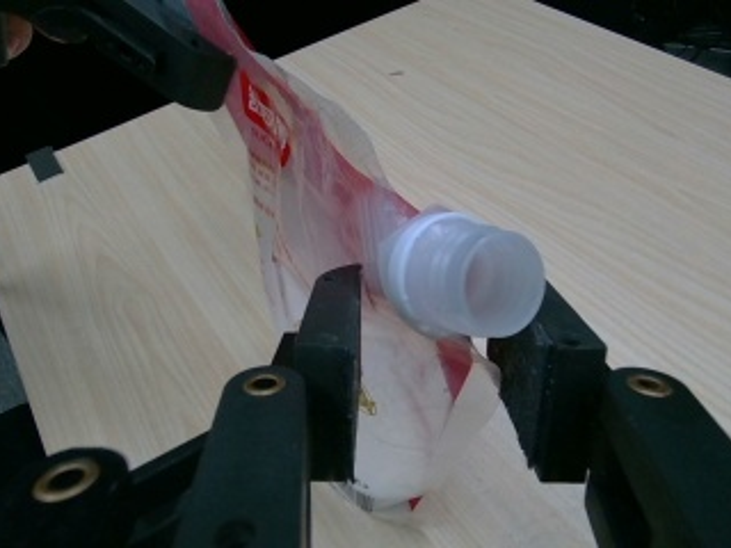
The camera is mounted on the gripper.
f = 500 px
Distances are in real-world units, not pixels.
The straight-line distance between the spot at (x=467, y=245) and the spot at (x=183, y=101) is 111 mm.
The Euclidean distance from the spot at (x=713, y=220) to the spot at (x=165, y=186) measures 409 mm.
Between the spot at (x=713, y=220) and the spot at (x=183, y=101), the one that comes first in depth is the spot at (x=183, y=101).
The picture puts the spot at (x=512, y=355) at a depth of 85 mm.
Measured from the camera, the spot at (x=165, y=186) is 402 mm away.
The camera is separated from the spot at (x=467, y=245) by 74 mm.
